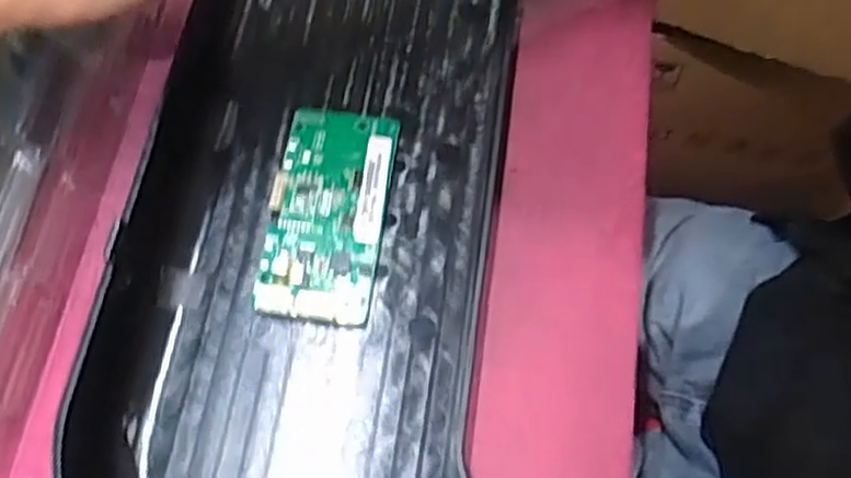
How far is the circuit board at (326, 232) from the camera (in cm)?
34.6
